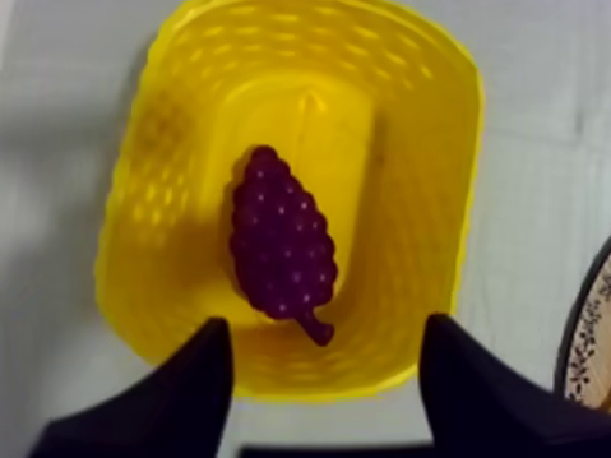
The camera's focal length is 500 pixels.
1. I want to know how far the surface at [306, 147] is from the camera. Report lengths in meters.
0.366 meters.
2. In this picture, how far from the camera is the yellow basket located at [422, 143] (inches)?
12.6 inches.
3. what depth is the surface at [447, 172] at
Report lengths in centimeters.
28.2 centimeters.
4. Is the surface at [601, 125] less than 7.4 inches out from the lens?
No.
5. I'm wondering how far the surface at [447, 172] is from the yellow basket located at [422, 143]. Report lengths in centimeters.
4.5 centimeters.
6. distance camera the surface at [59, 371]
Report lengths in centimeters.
35.0 centimeters.
